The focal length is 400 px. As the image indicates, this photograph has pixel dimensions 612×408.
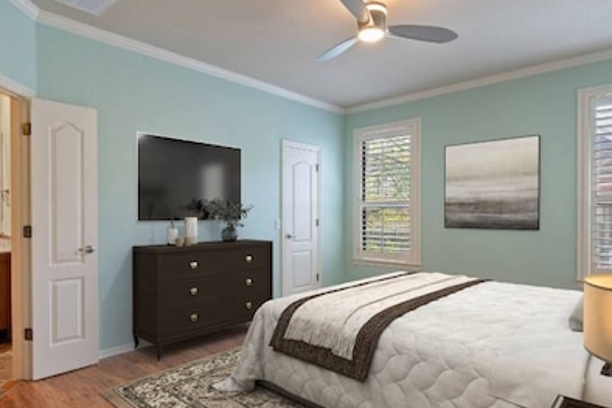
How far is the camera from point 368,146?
574 cm

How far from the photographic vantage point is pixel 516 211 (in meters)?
4.34

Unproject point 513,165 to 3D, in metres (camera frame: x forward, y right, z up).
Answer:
(4.39, 2.24, 0.41)

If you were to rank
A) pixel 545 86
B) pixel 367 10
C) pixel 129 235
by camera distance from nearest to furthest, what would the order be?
pixel 367 10, pixel 129 235, pixel 545 86

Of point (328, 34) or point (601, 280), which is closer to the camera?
point (601, 280)

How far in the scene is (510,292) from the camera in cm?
291

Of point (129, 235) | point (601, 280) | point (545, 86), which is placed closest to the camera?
point (601, 280)

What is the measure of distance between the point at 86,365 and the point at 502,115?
472 cm

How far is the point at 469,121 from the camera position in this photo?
15.5 feet

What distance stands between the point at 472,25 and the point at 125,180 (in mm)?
3211

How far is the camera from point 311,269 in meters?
5.33

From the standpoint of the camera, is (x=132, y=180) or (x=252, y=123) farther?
(x=252, y=123)

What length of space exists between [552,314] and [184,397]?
7.61 feet

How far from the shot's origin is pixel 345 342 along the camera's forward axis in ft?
6.96

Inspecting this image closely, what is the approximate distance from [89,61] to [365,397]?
331cm

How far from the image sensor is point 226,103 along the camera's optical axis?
4.36 metres

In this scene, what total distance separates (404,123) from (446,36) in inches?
102

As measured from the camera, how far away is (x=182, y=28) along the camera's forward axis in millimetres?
3319

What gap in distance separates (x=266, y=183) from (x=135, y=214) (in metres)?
1.63

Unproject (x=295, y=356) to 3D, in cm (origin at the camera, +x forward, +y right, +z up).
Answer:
(233, -6, -90)

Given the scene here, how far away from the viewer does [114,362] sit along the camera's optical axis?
3.23 meters

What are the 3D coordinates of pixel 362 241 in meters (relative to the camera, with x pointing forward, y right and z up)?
(5.73, 0.80, -0.55)

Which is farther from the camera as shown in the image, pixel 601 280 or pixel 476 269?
pixel 476 269
